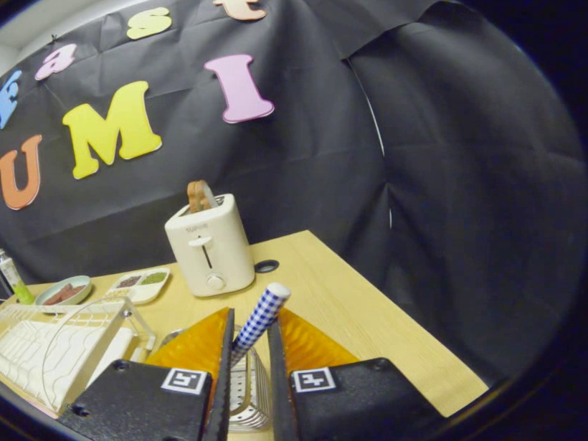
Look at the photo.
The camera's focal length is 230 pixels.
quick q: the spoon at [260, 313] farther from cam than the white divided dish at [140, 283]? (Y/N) N
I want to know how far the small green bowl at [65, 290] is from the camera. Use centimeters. 35.6 cm
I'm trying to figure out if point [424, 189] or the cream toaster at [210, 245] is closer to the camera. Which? the cream toaster at [210, 245]
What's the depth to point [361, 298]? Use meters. 0.286 m
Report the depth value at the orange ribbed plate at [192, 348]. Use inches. 3.3 in
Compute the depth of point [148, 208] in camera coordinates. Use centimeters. 58.2 cm
